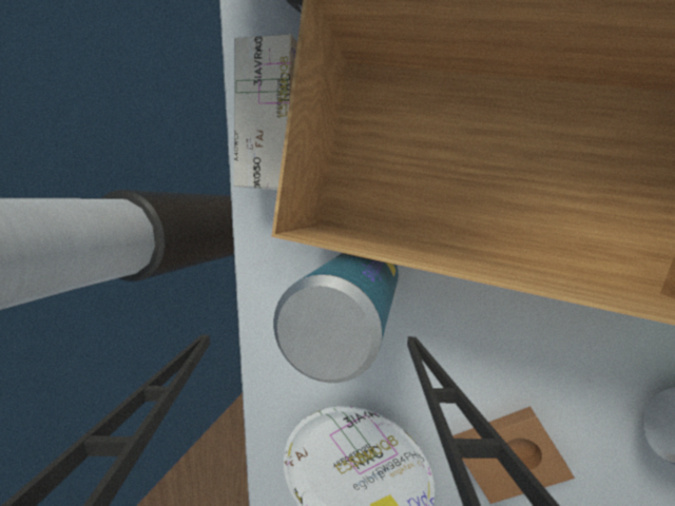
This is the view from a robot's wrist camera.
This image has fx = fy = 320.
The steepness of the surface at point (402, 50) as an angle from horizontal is 90°.
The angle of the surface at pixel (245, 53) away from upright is 90°.
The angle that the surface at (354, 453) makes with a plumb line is 90°.
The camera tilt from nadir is 16°.
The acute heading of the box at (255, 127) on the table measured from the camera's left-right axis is 87°.
